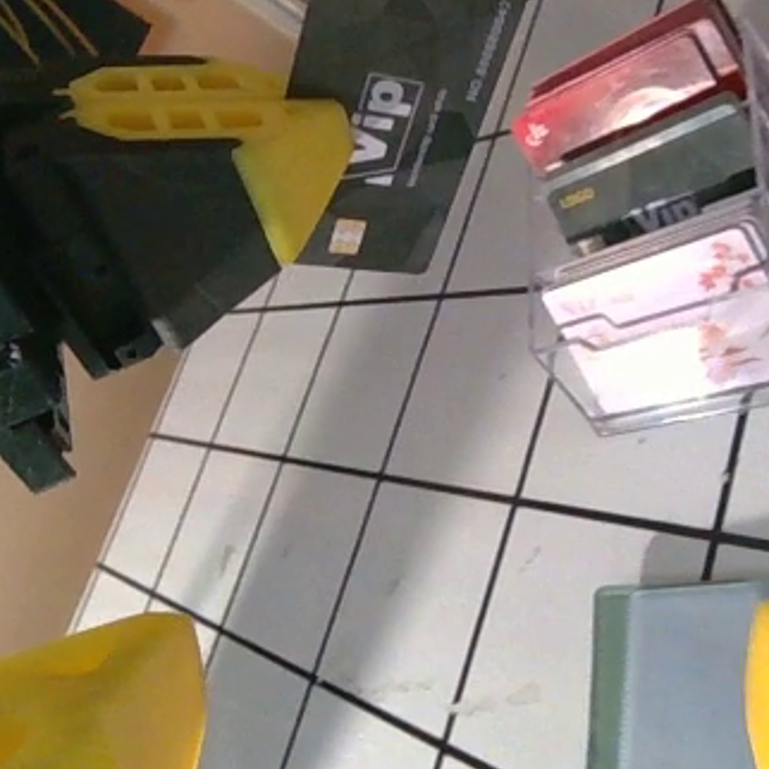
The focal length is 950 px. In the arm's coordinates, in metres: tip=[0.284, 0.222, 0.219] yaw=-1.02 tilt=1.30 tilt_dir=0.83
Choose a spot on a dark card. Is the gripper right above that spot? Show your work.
Dark card: at (404, 113)
Going straight down, the gripper lands: right of the image
Offset right in the image ≈ -0.047 m
Offset up in the image ≈ 0.159 m
Image right, in the arm's axes = (cos(yaw), sin(yaw)) = (cos(-1.02), sin(-1.02)) = (0.523, -0.852)
Image up, in the arm's axes = (-sin(yaw), cos(yaw)) = (0.852, 0.523)
Move = offset right × image right + offset up × image up = -0.047 × (0.523, -0.852) + 0.159 × (0.852, 0.523) = (0.111, 0.123) m
Target = tip + move = (0.284, 0.222) + (0.111, 0.123) = (0.395, 0.345) m
Length of the move = √(0.111² + 0.123²) = 0.166 m
Lined up (within 0.02 m)? 0.166 ≥ 0.02, so no
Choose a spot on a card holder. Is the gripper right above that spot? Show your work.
Card holder: at (677, 686)
Going straight down, the gripper lands: right of the image
Offset right in the image ≈ -0.101 m
Offset up in the image ≈ 0.070 m
Image right, in the arm's axes = (cos(yaw), sin(yaw)) = (cos(-1.02), sin(-1.02)) = (0.523, -0.852)
Image up, in the arm's axes = (-sin(yaw), cos(yaw)) = (0.852, 0.523)
Move = offset right × image right + offset up × image up = -0.101 × (0.523, -0.852) + 0.070 × (0.852, 0.523) = (0.007, 0.123) m
Target = tip + move = (0.284, 0.222) + (0.007, 0.123) = (0.291, 0.345) m
Length of the move = √(0.007² + 0.123²) = 0.123 m
Lined up (within 0.02 m)? 0.123 ≥ 0.02, so no
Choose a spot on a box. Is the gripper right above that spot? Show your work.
Box: at (693, 225)
Going straight down, the gripper lands: right of the image
Offset right in the image ≈ -0.033 m
Offset up in the image ≈ 0.193 m
Image right, in the arm's axes = (cos(yaw), sin(yaw)) = (cos(-1.02), sin(-1.02)) = (0.523, -0.852)
Image up, in the arm's axes = (-sin(yaw), cos(yaw)) = (0.852, 0.523)
Move = offset right × image right + offset up × image up = -0.033 × (0.523, -0.852) + 0.193 × (0.852, 0.523) = (0.147, 0.129) m
Target = tip + move = (0.284, 0.222) + (0.147, 0.129) = (0.431, 0.351) m
Length of the move = √(0.147² + 0.129²) = 0.196 m
Lined up (within 0.02 m)? 0.196 ≥ 0.02, so no
